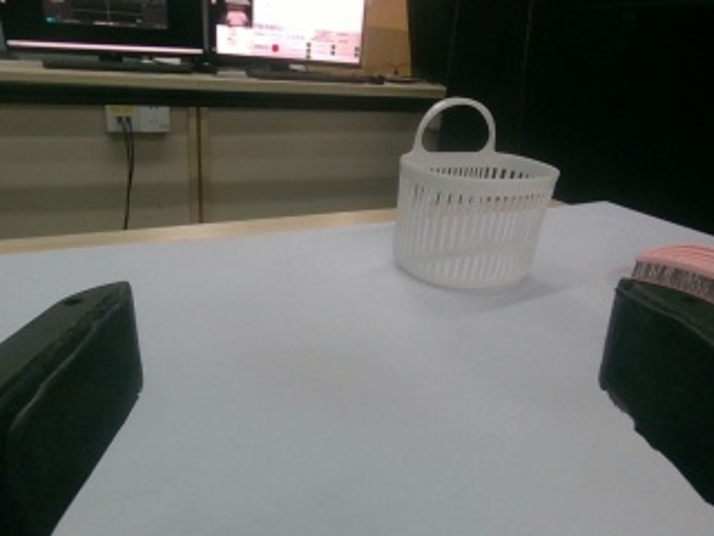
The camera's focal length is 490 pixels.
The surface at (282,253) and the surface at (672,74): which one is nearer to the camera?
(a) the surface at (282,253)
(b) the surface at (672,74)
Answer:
a
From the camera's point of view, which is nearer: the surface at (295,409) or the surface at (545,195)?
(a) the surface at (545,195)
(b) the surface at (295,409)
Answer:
b
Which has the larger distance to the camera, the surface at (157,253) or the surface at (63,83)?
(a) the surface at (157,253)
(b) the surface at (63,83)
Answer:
b
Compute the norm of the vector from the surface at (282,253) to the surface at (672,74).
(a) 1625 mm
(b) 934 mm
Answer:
b
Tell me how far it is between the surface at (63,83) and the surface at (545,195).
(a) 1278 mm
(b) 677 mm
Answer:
a
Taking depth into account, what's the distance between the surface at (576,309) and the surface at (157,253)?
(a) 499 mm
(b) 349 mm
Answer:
b
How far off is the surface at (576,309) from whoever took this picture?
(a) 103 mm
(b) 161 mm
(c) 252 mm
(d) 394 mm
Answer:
d
